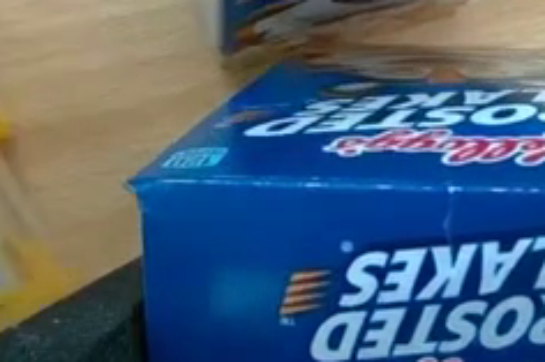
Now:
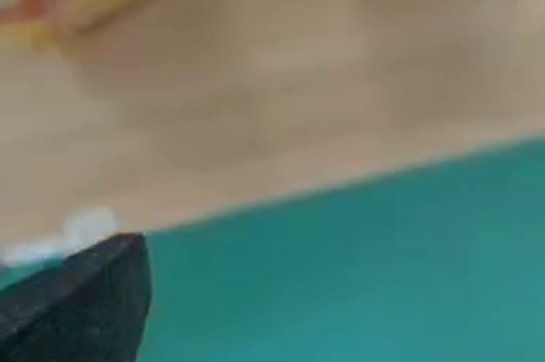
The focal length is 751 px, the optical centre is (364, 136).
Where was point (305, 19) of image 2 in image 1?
hidden
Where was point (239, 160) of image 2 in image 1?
out of view
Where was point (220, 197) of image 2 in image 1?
out of view
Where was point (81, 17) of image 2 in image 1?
out of view
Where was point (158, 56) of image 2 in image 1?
out of view
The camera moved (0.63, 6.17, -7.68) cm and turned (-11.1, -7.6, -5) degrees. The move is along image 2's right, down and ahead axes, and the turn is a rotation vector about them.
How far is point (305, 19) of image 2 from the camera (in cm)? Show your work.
Same point in image 1: hidden, so can't triangulate
Depth by eye ≈ 28.4 cm
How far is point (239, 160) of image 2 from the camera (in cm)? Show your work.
Same point in image 1: out of view, so can't triangulate
Depth by eye ≈ 28.6 cm
